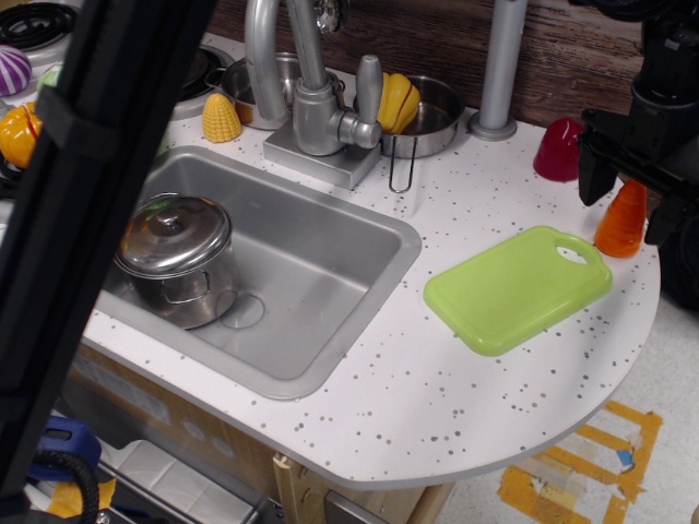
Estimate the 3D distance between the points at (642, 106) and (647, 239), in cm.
9.7
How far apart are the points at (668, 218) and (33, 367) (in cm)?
38.9
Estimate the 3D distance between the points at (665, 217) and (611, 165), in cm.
5.4
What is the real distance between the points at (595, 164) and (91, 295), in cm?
37.9
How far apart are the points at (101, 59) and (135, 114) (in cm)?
1.4
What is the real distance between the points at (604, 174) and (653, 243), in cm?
6.1
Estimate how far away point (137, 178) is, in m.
0.165
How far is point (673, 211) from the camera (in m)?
0.423
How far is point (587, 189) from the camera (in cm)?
48.0
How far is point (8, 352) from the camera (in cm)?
16.6
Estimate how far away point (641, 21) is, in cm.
29.9
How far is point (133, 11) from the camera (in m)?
0.142
